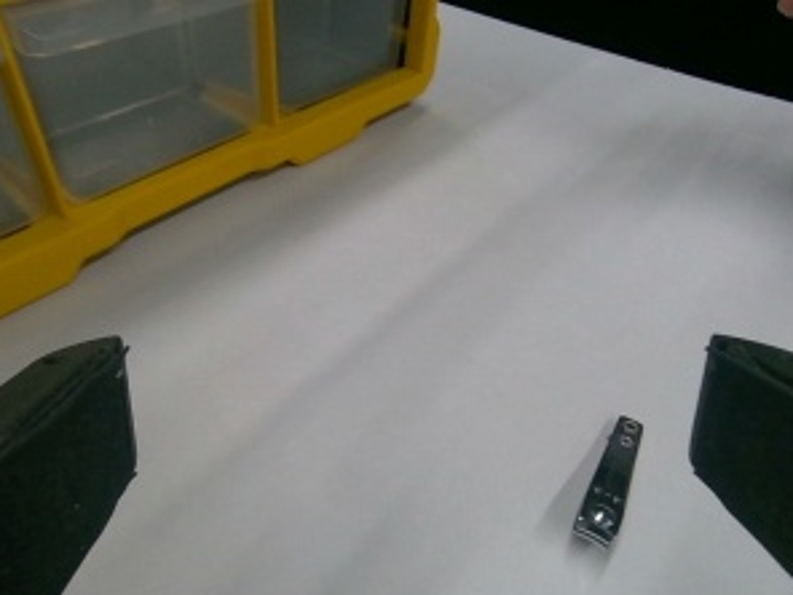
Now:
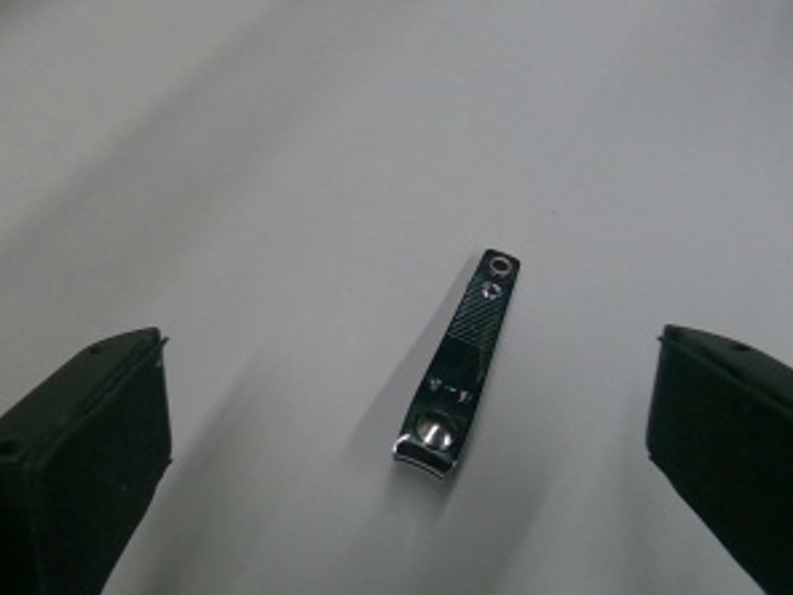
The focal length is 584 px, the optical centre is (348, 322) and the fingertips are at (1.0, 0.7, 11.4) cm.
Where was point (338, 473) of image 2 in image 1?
[534, 540]
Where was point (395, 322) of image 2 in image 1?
[561, 455]
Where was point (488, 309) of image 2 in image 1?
[625, 451]
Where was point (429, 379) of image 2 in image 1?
[593, 488]
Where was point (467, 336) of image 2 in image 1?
[614, 465]
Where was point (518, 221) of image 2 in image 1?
[638, 401]
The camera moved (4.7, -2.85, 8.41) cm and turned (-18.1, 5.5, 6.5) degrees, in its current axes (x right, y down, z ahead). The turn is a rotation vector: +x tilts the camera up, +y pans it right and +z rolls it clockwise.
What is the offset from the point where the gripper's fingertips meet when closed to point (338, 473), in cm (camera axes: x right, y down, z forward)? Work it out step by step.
In image 1: (534, 540)
Lens distortion: small
Without the rotation = (534, 540) rotated by (18.1, -5.5, -6.5) degrees = (476, 326)
Parallax in y = 326 − 473 = -147 px
Pixels from centre = 326 − 322 = 4 px
Depth = (focal length × move down − pixels from centre × move ahead) ÷ parallax = (584 × (-2.85) − 4 × 8.41) ÷ (-147) = (-1664.4 − 33.64) ÷ (-147) = -1698.04 ÷ (-147) = 11.6 cm
Right of the camera = (x − centre x) × depth ÷ focal length = (338 − 348) × 11.6 ÷ 584 = -0.2 cm
Down from the camera = (y − centre y) × depth ÷ focal length = (473 − 322) × 11.6 ÷ 584 = 3.0 cm
From the fingertips = (right, down, depth) − fingertips = (-0.2, 3.0, 11.6) − (1.0, 0.7, 11.4) = (-1.2, 2.3, 0.2) cm
If I closed now, would that point be between the fingertips? no
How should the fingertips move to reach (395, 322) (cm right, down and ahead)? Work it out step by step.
In image 1: (561, 455)
Lens distortion: small
Without the rotation = (561, 455) rotated by (18.1, -5.5, -6.5) degrees = (499, 247)
Parallax in x = 499 − 395 = 104 px
Pixels from centre = 499 − 348 = 151 px
Depth = (focal length × move right − pixels from centre × move ahead) ÷ parallax = (584 × 4.7 − 151 × 8.41) ÷ 104 = (2744.8 − 1269.91) ÷ 104 = 1474.89 ÷ 104 = 14.2 cm
Right of the camera = (x − centre x) × depth ÷ focal length = (395 − 348) × 14.2 ÷ 584 = 1.1 cm
Down from the camera = (y − centre y) × depth ÷ focal length = (322 − 322) × 14.2 ÷ 584 = 0.0 cm
From the fingertips = (right, down, depth) − fingertips = (1.1, 0.0, 14.2) − (1.0, 0.7, 11.4) = (0.1, -0.7, 2.8) cm
If I closed now, would that point be between the fingertips? no
